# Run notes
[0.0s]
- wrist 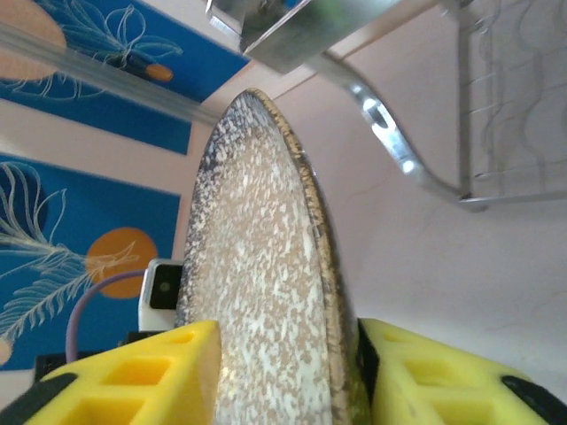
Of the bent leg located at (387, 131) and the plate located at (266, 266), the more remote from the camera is the bent leg.
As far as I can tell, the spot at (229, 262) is 20.4 centimetres from the camera.
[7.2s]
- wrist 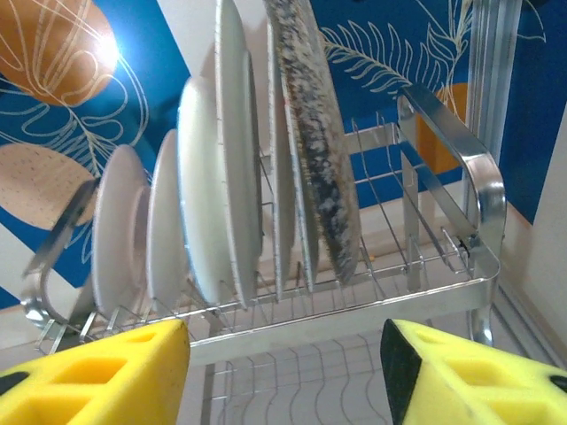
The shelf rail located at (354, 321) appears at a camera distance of 24.9 centimetres.
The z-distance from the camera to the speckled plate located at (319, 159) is 16.4 centimetres.
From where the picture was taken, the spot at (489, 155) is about 25.1 centimetres away.
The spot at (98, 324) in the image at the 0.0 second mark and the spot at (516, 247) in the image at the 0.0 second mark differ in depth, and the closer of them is the spot at (516, 247) in the image at the 0.0 second mark.
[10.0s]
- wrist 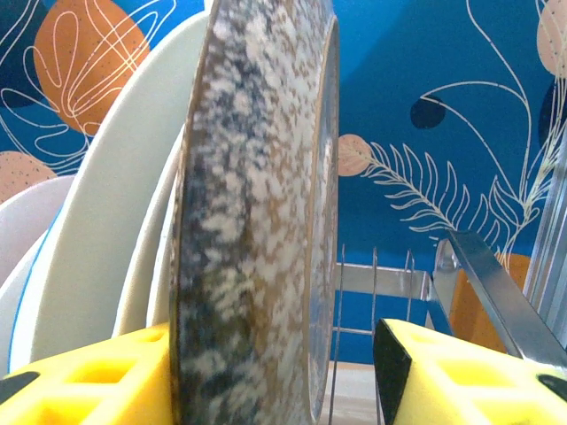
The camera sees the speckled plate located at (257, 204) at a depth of 7.8 centimetres.
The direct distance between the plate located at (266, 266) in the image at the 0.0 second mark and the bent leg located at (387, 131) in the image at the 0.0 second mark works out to 21.7 centimetres.
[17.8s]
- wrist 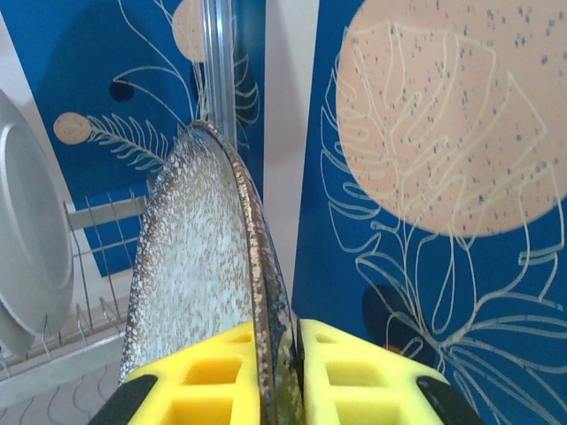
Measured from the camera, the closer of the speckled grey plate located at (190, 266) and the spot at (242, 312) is the spot at (242, 312).
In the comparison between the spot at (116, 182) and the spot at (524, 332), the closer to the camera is the spot at (524, 332).
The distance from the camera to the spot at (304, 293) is 58.0 centimetres.
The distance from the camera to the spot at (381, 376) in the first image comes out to 6.8 centimetres.
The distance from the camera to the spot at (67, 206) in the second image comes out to 37.6 centimetres.
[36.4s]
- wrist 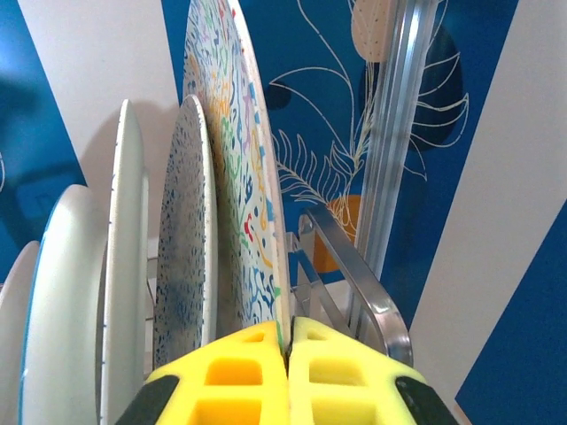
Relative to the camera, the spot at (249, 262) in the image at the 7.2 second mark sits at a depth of 21.4 centimetres.
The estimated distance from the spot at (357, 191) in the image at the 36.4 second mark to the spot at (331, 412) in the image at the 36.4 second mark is 50.4 centimetres.
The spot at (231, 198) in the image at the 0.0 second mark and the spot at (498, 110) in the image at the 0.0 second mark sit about 39.3 centimetres from each other.
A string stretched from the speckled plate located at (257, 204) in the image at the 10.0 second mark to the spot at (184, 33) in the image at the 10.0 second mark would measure 7.5 centimetres.
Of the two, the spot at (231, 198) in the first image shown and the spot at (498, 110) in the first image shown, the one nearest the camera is the spot at (231, 198) in the first image shown.
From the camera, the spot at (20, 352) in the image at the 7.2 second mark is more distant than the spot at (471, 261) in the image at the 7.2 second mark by 54.4 centimetres.
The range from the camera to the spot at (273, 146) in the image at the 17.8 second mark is 53.6 centimetres.
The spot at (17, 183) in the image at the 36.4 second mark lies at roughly 39.3 centimetres from the camera.
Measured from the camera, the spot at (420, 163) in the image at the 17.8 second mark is 31.1 centimetres away.
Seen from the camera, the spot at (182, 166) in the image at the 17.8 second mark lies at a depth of 19.1 centimetres.
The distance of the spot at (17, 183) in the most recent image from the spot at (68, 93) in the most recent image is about 12.6 centimetres.
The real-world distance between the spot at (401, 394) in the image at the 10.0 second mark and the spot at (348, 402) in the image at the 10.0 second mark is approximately 53.4 centimetres.
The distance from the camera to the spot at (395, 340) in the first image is 7.9 centimetres.
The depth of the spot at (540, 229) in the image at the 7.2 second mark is 50.2 centimetres.
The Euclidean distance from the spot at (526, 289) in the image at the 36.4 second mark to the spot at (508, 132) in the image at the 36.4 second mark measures 15.3 centimetres.
